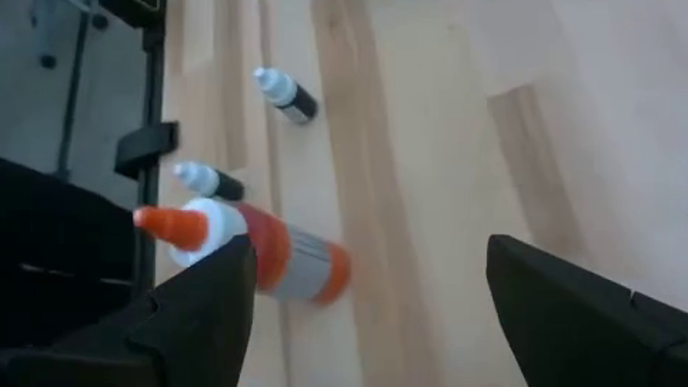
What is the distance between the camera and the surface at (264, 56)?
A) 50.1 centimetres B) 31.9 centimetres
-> B
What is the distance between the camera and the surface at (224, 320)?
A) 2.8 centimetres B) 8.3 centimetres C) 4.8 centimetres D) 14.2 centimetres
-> B
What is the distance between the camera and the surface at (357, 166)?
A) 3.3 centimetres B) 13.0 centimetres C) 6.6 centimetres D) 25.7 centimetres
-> D
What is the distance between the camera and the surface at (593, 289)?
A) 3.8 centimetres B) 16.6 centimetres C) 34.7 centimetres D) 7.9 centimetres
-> D
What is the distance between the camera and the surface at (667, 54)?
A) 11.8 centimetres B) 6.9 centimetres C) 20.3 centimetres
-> C
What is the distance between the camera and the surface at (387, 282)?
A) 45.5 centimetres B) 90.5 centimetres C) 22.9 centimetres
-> C
